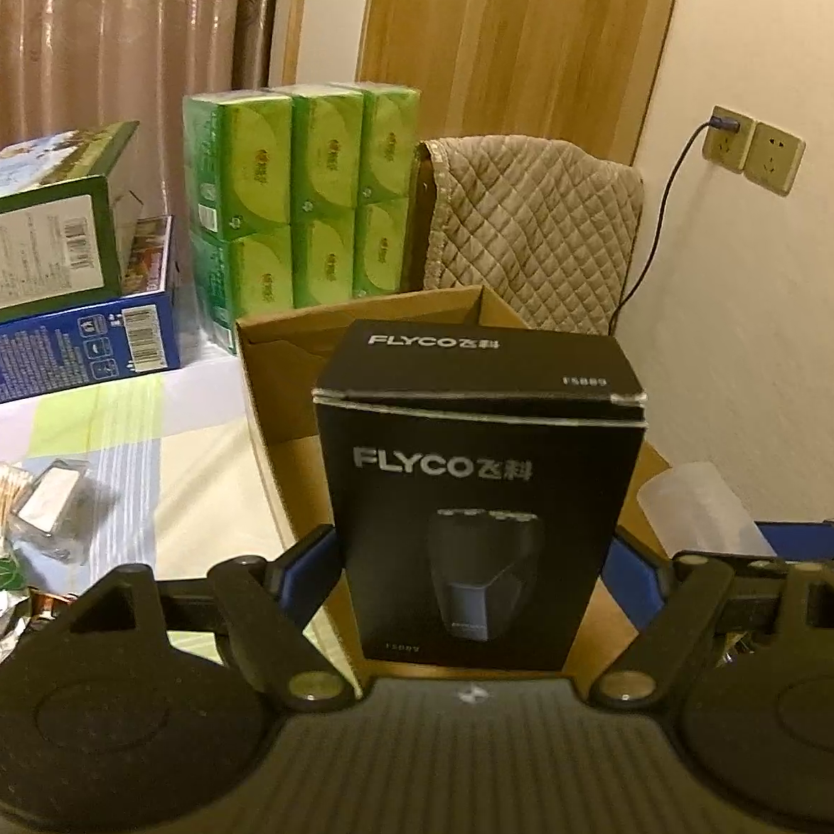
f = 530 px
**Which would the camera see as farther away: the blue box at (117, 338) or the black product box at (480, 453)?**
blue box

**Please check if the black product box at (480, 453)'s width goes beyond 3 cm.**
Yes.

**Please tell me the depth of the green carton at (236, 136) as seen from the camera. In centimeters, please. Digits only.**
39.7

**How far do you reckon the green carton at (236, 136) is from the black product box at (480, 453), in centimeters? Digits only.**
43.9

